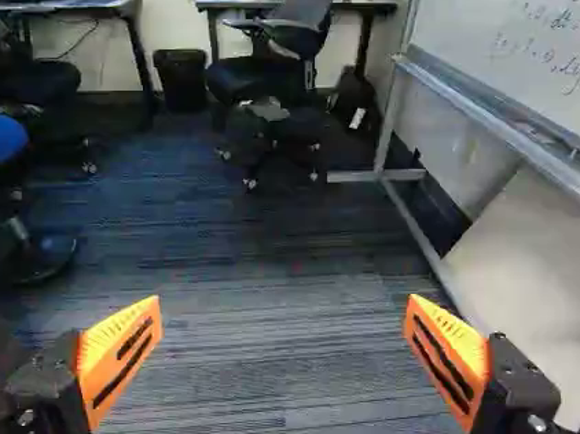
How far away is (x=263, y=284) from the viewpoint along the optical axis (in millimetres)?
1275

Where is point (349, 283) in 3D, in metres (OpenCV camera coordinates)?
(0.235, 0.268, 1.302)

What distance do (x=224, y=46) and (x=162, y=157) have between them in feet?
3.639

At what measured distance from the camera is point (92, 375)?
11.9cm

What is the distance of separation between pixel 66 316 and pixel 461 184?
1707 millimetres

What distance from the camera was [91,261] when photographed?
132.1 centimetres

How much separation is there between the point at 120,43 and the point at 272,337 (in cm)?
253.2

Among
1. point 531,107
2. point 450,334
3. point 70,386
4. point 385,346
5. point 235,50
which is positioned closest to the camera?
point 70,386

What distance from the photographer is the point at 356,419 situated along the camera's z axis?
913mm

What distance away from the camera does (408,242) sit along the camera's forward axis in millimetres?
1504

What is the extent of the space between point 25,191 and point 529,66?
2.177m

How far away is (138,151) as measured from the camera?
206.3cm

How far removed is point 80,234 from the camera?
4.747 ft

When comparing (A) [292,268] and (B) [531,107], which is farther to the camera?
(A) [292,268]

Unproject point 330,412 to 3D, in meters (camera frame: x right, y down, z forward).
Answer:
(0.116, 0.566, 0.922)

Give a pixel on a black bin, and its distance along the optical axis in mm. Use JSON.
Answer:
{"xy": [183, 81], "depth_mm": 2479}

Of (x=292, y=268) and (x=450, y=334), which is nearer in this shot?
(x=450, y=334)

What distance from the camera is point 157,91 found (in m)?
2.700
